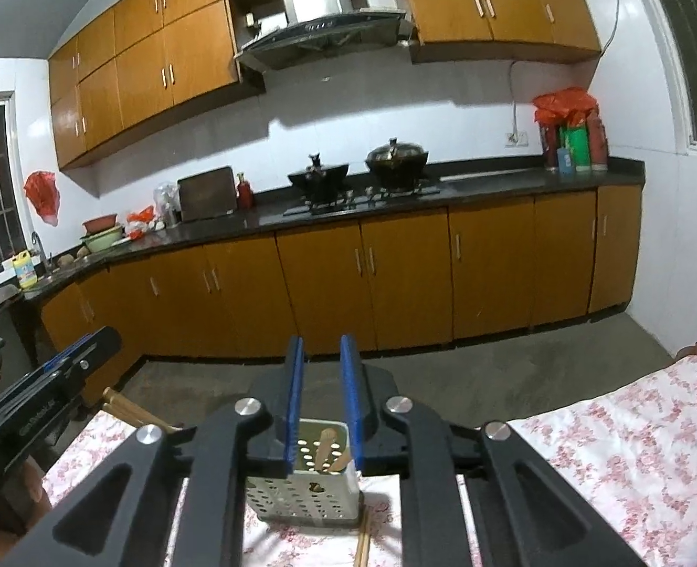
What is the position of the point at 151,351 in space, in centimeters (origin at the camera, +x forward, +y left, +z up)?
(178.5, 126.9, -46.1)

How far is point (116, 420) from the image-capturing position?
47.8cm

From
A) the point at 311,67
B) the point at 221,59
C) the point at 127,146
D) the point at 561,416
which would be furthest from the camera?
the point at 127,146

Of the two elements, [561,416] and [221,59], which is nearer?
[561,416]

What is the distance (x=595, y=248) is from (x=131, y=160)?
9.854 ft

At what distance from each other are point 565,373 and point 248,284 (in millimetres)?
1566

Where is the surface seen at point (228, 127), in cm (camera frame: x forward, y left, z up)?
(174.6, 74.2, 97.4)

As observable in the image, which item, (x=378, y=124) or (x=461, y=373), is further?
(x=378, y=124)

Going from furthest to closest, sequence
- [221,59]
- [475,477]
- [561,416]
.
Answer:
[221,59] > [561,416] > [475,477]

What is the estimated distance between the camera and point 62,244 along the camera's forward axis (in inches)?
64.07

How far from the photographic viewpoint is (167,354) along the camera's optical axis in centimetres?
177.3

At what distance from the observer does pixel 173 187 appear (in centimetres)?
184.5

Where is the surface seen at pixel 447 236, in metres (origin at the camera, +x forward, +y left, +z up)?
(1.331, -0.429, 0.198)

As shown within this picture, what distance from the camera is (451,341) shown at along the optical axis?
1.59m

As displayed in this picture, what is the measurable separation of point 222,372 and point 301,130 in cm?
147.6

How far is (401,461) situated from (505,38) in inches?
70.26

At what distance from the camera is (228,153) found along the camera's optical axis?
5.931 feet

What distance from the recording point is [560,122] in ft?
4.53

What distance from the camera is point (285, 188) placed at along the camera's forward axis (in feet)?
6.11

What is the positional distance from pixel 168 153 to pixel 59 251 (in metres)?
1.10

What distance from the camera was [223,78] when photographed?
4.250 ft

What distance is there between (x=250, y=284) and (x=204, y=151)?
1016mm

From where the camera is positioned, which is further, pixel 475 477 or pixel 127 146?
pixel 127 146
